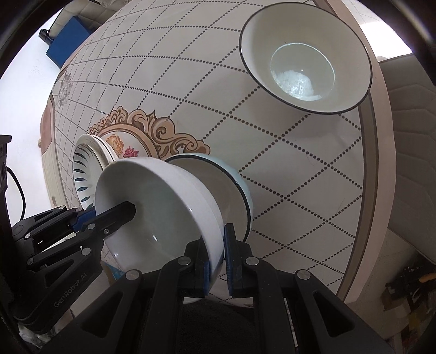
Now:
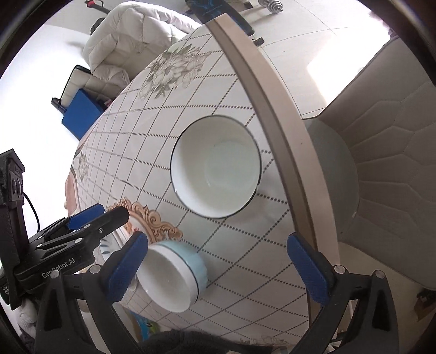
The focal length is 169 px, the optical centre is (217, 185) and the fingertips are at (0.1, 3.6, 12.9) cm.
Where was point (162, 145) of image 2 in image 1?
[198, 35]
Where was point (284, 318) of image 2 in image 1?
[324, 273]
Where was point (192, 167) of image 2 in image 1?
[259, 55]
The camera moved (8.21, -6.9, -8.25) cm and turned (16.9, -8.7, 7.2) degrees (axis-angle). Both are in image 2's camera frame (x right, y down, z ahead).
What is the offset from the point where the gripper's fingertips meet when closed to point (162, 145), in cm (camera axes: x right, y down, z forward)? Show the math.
Match in image 1: (198, 35)
Lens distortion: too large to triangulate
Depth ≈ 29.6 cm
Right of the camera ≈ -10.1 cm
Down from the camera ≈ -7.5 cm
Offset = (right, down, depth) − fingertips = (-10.1, -7.5, 29.6) − (0.1, 3.6, 12.9) = (-10.2, -11.1, 16.7) cm
Between the fingers? no
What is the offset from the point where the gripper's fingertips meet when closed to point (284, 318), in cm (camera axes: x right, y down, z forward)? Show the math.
Match in image 1: (324, 273)
Lens distortion: too large to triangulate
Depth ≈ 20.1 cm
Right of the camera ≈ 11.5 cm
Down from the camera ≈ 22.7 cm
Offset = (right, down, depth) − fingertips = (11.5, 22.7, 20.1) − (0.1, 3.6, 12.9) = (11.4, 19.1, 7.2) cm
Between the fingers? no
